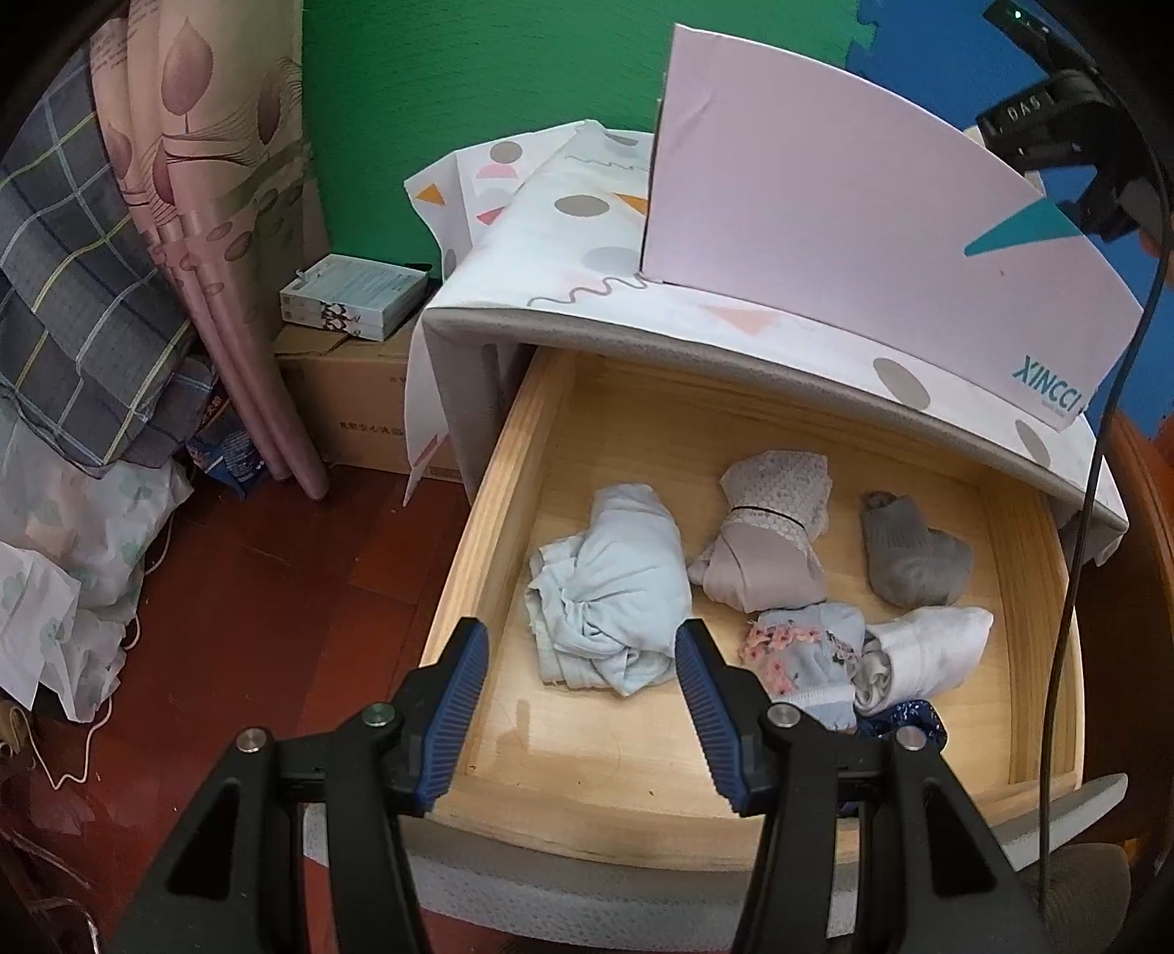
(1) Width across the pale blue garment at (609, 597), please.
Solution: about 8.4 centimetres
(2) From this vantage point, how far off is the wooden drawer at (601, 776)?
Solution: about 20.4 centimetres
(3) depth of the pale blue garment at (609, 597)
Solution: about 22.0 centimetres
